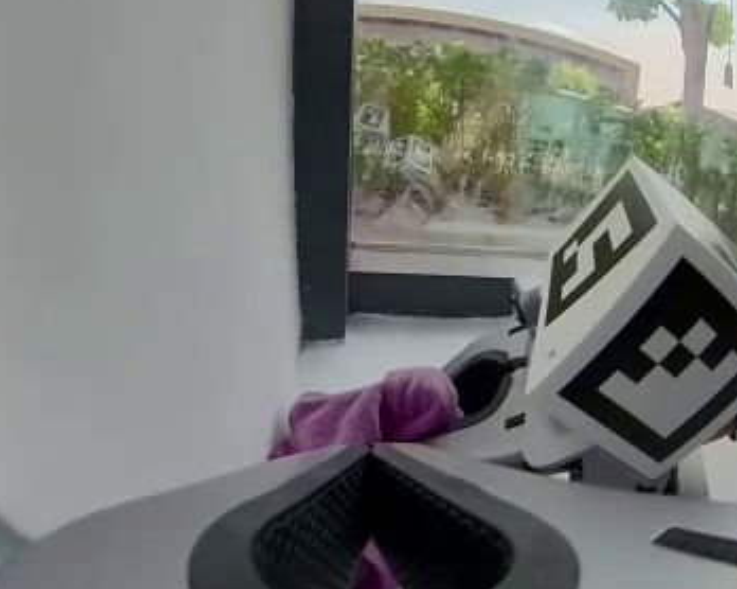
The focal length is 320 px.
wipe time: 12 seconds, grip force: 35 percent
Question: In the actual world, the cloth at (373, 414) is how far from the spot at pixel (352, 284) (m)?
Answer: 0.186

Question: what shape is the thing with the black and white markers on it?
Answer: a cube

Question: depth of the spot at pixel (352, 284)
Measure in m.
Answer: 0.335

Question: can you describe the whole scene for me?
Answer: a grey gripper with black textured pads is at the bottom of the view, close to a crumpled purple cloth by a window. on the right there's another gripper-like device with a white cube covered in black and white patterns. outside the window you can see green bushes, a tree trunk and a building.

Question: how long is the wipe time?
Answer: 12 seconds

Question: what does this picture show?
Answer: a gripper reaching toward a purple cloth on a white window sill, with a marker-covered cube on the right.

